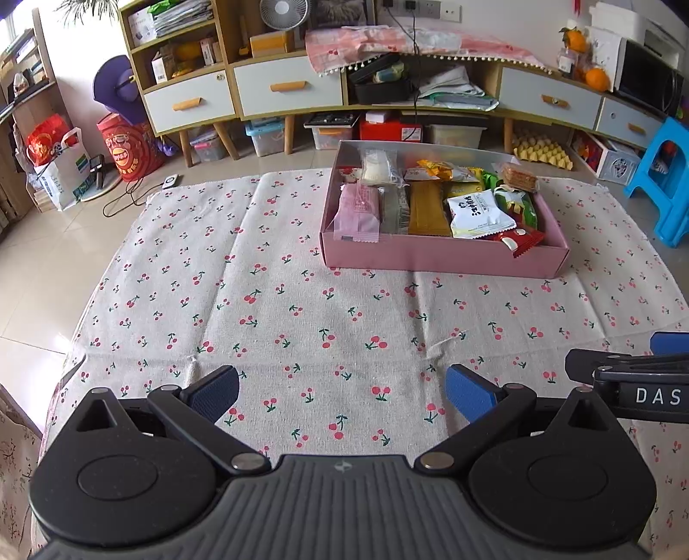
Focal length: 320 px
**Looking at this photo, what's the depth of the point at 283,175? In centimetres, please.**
43 centimetres.

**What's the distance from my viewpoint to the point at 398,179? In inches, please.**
13 inches.

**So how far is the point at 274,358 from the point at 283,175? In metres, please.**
0.28 metres.

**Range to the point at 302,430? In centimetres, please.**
22 centimetres.

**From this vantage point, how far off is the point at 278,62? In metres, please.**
0.83 metres.

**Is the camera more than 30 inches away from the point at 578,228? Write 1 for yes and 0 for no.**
0

